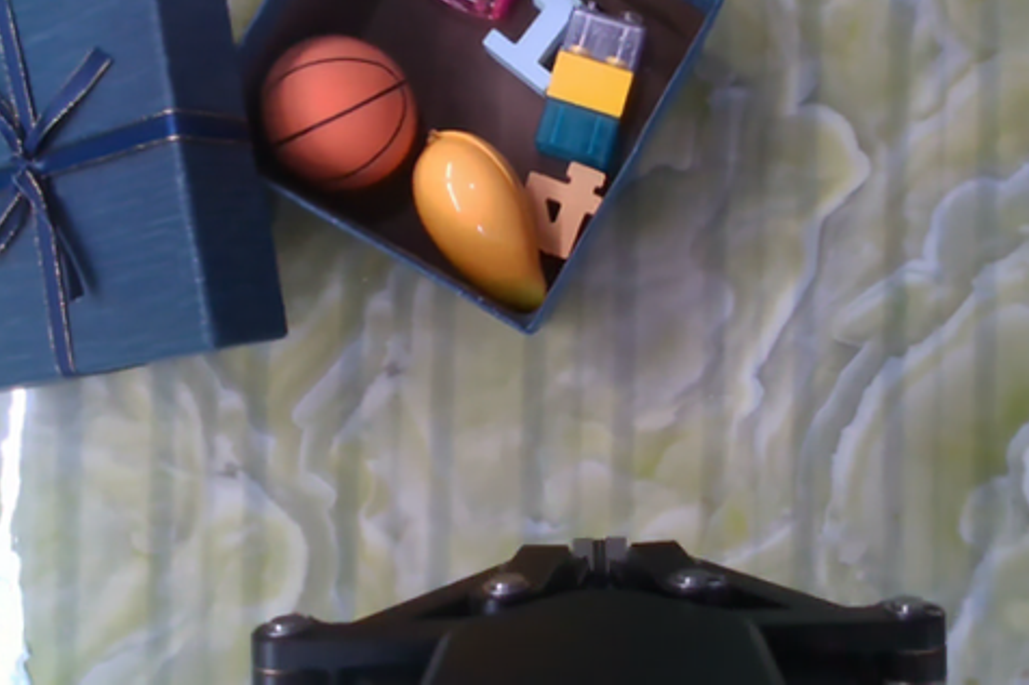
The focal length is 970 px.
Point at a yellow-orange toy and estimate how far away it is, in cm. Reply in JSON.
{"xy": [470, 195], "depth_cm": 39.3}
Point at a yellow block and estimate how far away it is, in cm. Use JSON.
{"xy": [591, 83], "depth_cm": 40.0}
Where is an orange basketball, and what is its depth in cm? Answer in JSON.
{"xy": [340, 115], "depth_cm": 37.0}
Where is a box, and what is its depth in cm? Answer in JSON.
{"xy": [148, 234], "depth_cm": 33.8}
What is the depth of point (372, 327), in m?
0.430
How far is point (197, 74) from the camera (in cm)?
33.8
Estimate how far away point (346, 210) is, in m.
0.426
